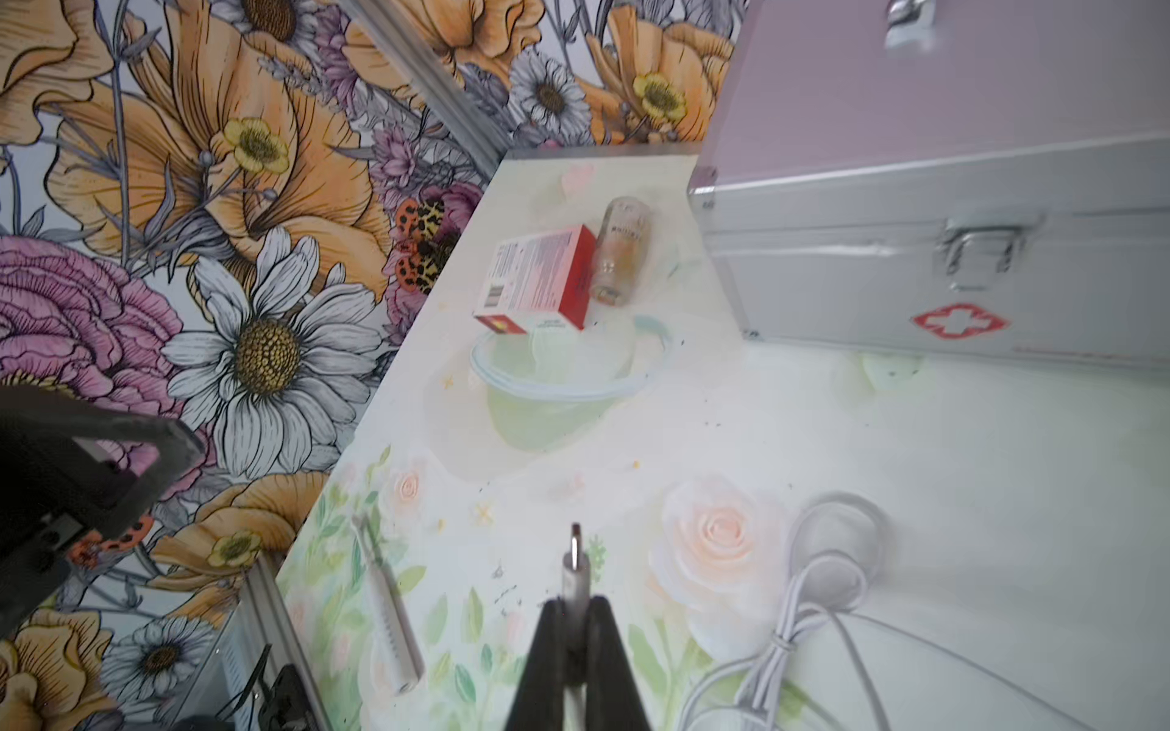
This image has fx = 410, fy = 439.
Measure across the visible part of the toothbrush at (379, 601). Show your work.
Physical size ≈ 22.2 cm
Edges: (352, 516), (408, 691)
Size in the image = √((408 - 352)² + (691 - 516)²) = 184 px
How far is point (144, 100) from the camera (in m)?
0.44
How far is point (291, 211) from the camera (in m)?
0.55
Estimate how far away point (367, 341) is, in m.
0.66
